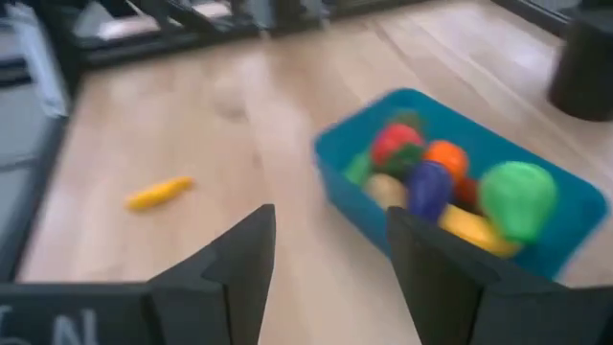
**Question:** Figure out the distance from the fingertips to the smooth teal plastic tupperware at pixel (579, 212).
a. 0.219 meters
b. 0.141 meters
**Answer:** a

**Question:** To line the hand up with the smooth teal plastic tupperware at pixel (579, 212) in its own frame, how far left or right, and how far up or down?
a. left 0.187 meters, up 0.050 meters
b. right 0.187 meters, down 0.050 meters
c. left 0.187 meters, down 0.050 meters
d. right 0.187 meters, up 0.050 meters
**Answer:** b

